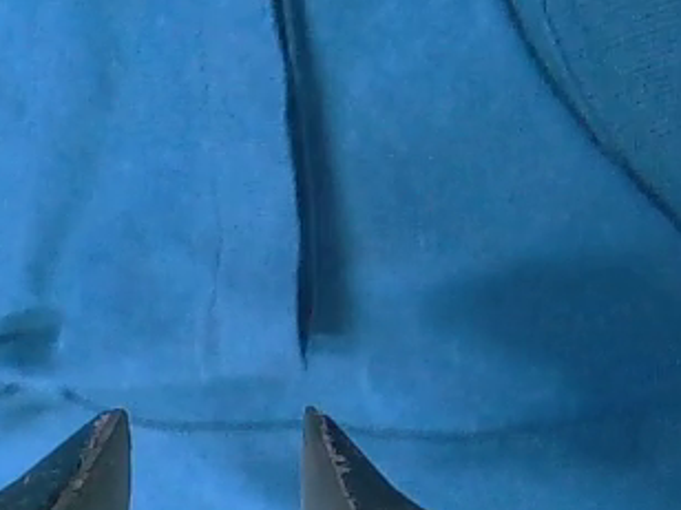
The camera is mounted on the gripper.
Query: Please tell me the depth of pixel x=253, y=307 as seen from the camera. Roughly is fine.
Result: 8 inches
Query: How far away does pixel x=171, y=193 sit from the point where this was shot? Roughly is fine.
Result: 8 inches
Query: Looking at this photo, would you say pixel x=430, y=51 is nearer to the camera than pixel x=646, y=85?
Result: Nope
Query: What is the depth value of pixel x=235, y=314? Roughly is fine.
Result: 8 inches
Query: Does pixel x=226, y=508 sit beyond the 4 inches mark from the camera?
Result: Yep
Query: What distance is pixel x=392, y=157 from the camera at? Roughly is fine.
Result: 6 inches
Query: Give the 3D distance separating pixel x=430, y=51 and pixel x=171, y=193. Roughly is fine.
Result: 3 inches
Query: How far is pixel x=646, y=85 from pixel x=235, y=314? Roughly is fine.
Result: 4 inches
